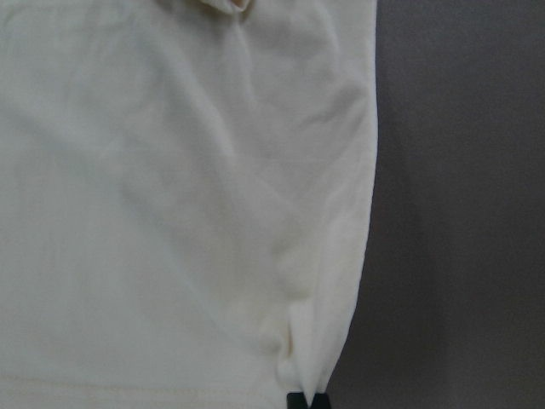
point <340, 324> vs point <95, 191> nearer camera: point <340, 324>
point <522, 374> camera range: 176 mm
viewer distance to point <371, 32>: 183 mm
sensor-to-point <461, 215> distance: 179 mm
distance between point <95, 191> and point <467, 24>: 194 mm
